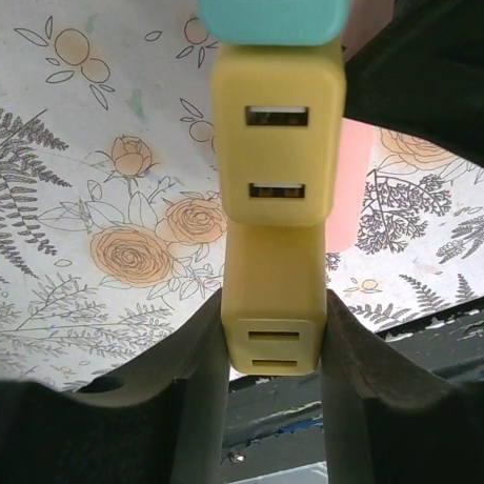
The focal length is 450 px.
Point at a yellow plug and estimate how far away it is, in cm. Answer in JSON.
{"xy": [279, 84], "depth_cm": 8.2}
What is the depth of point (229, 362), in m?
0.12
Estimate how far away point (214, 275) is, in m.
0.22
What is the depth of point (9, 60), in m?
0.15
